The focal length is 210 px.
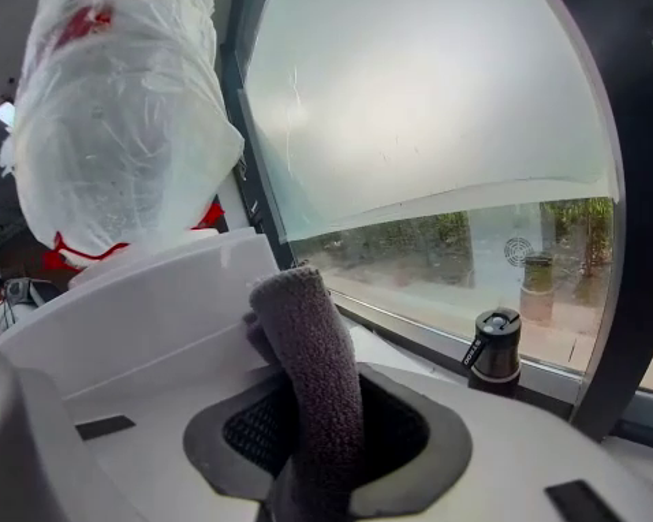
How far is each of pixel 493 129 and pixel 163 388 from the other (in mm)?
512

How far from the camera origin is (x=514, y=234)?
1.053ft

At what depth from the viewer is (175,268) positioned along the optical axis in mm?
108

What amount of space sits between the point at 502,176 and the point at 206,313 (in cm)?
44.5

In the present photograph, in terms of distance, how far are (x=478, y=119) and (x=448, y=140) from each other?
7.2 centimetres

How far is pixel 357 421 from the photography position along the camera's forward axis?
0.074 m

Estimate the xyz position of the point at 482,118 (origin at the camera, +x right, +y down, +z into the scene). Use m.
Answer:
(0.265, -0.245, 0.261)

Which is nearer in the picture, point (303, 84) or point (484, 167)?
point (484, 167)

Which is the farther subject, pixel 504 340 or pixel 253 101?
pixel 253 101

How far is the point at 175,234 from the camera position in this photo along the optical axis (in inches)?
6.76

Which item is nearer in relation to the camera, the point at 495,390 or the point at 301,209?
the point at 495,390

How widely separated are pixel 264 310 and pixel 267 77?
1368mm

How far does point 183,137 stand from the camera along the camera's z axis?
0.134 meters

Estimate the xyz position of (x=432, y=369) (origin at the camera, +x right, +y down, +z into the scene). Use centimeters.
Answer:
(28.9, 29.6, 48.7)

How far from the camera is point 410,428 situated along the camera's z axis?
0.060 metres

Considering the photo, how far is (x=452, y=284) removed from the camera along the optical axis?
1.694 feet

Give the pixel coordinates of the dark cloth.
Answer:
(309,386)

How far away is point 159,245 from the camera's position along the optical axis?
0.501ft
